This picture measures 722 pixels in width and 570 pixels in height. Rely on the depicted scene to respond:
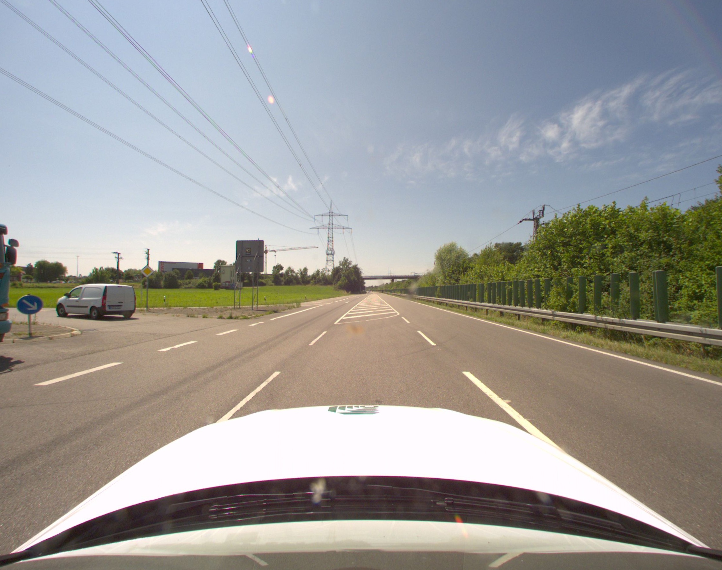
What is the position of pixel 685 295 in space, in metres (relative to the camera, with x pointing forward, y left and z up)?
(8.85, -8.87, -0.30)

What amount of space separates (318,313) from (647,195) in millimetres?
17465

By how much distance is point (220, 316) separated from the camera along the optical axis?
17423 mm

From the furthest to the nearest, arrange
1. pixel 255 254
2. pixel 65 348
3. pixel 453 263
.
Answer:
pixel 453 263, pixel 255 254, pixel 65 348

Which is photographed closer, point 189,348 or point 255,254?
point 189,348

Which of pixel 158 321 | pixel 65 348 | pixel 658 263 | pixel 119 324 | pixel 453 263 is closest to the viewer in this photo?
pixel 65 348

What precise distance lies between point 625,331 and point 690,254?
308cm

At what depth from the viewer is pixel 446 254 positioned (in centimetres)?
3768

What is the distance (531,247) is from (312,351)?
49.7ft

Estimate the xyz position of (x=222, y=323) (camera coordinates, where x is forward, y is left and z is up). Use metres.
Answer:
(14.78, 6.79, -1.85)

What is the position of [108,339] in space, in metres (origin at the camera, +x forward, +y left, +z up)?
(9.60, 8.12, -1.72)

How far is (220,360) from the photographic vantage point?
6876mm

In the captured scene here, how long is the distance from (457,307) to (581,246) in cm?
1154

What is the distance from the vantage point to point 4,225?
22.4 feet

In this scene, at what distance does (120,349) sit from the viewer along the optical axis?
27.0 ft

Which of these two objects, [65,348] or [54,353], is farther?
[65,348]

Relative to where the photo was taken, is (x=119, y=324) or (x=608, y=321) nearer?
(x=608, y=321)

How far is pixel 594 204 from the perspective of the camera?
14.8 m

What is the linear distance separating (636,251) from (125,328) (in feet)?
63.6

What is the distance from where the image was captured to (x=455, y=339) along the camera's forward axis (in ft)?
30.8

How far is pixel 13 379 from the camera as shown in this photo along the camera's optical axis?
17.4ft

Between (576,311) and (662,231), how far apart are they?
4.03 meters

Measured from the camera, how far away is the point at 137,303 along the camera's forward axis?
15.7m
